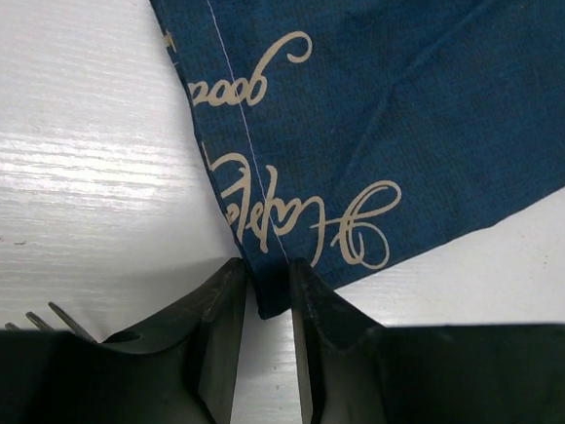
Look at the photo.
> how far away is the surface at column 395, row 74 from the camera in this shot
16.0 centimeters
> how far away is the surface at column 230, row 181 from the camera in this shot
13.8 centimeters
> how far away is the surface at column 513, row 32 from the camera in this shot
18.0 centimeters
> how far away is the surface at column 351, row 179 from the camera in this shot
15.3 centimeters
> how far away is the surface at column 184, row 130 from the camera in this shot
14.5 centimeters
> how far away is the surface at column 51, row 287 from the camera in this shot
13.0 centimeters
